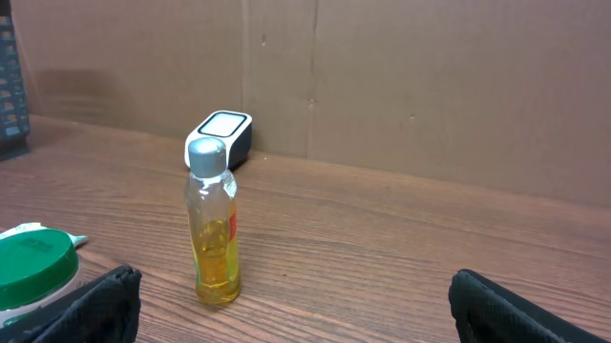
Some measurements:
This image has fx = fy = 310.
(1) open gripper how much for the bottle @ column 211, row 189? Use a full sentence.
Solution: A gripper closing on the bottle @ column 211, row 189 needs an opening of about 4.0 centimetres.
(2) 7 centimetres: is the silver cap @ column 206, row 148 wider than that?
Solution: No.
(3) How far is the bottle @ column 211, row 189 from the green-lidded jar @ column 41, row 274? Use a full sentence.
Solution: The real-world distance between the bottle @ column 211, row 189 and the green-lidded jar @ column 41, row 274 is approximately 13.6 centimetres.
